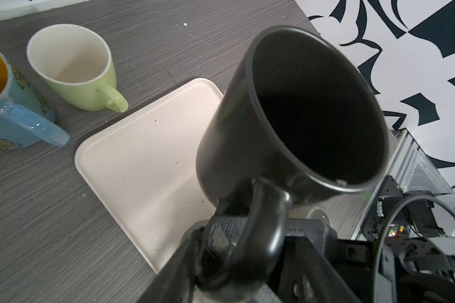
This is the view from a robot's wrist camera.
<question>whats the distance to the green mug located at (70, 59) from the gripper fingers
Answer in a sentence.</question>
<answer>The fingertips are 35.8 cm from the green mug located at (70, 59).</answer>
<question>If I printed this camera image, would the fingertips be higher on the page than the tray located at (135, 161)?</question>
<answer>No.</answer>
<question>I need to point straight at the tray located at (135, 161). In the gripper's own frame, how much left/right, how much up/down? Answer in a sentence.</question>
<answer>The alignment correction needed for the tray located at (135, 161) in the gripper frame is 18.0 cm left and 9.8 cm down.</answer>
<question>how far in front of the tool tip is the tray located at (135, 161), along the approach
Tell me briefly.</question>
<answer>Approx. 22.1 cm.</answer>
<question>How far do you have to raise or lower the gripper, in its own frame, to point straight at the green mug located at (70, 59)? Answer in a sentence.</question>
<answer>The up/down offset of the green mug located at (70, 59) from the tool axis, in the gripper's own frame, is 5.1 cm up.</answer>
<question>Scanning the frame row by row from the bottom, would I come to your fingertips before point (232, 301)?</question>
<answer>No.</answer>
